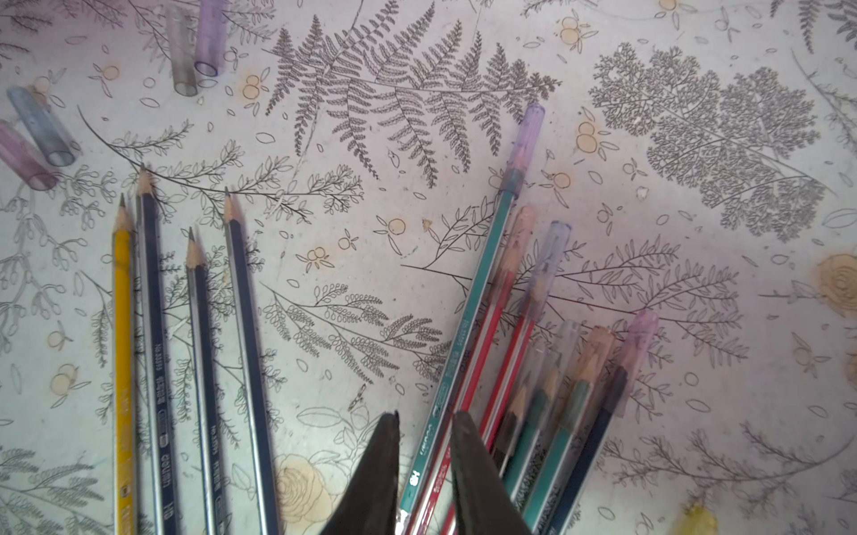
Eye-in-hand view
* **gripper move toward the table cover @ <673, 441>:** right by 0.115 m, down by 0.044 m, forward by 0.029 m
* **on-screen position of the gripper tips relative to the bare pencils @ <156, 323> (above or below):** below
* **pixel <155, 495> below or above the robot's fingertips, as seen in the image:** below
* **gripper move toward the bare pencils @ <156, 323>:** left by 0.127 m, up by 0.000 m, forward by 0.051 m
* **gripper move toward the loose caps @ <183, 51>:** left by 0.134 m, up by 0.111 m, forward by 0.133 m
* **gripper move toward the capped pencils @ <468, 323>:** right by 0.020 m, up by 0.003 m, forward by 0.050 m
